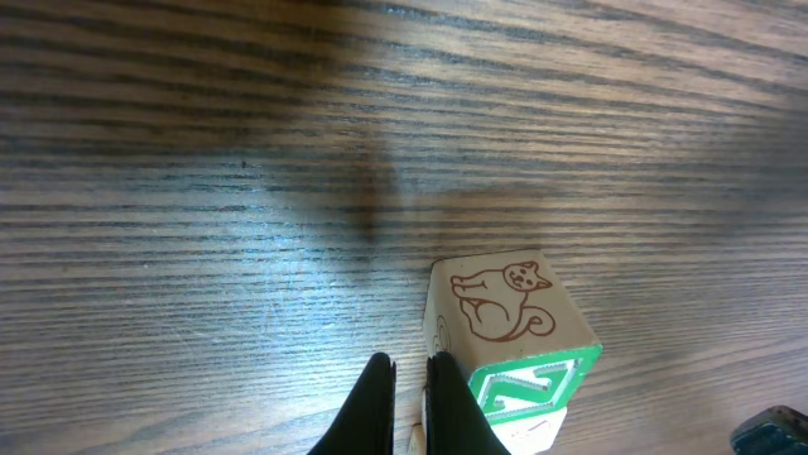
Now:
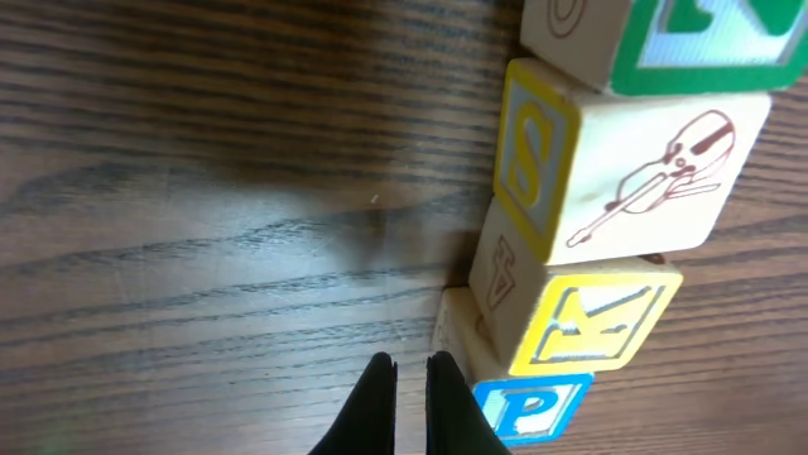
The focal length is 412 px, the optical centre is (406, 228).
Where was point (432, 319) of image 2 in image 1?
[407, 439]
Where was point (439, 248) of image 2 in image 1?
[409, 410]
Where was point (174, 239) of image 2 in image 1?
[233, 435]
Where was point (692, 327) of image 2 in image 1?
[597, 412]
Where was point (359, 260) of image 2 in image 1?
hidden
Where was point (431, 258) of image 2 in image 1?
[403, 415]
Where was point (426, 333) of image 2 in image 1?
[403, 445]
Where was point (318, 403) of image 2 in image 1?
out of view
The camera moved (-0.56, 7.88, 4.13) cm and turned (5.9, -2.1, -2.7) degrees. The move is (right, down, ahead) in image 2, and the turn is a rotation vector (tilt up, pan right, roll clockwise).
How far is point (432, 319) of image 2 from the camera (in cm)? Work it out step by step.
Same point in image 1: (407, 439)
Lens distortion: small
Corrected for the turn = (407, 439) rotated by (-5.9, 2.1, 2.7) degrees = (411, 496)
Shift in y = 496 - 319 = 177 px
Pixels from centre = 496 - 228 = 268 px
Depth = (focal length × move down - pixels from centre × move ahead) / shift = (412 × 7.88 - 268 × 4.13) / 177 = (3246.56 - 1106.84) / 177 = 2139.72 / 177 = 12.1 cm
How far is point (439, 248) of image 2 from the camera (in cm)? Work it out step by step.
Same point in image 1: (409, 410)
Lens distortion: small
Corrected for the turn = (409, 410) rotated by (-5.9, 2.1, 2.7) degrees = (415, 464)
Shift in y = 464 - 248 = 216 px
Pixels from centre = 464 - 228 = 236 px
Depth = (focal length × move down - pixels from centre × move ahead) / shift = (412 × 7.88 - 236 × 4.13) / 216 = (3246.56 - 974.68) / 216 = 2271.88 / 216 = 10.5 cm
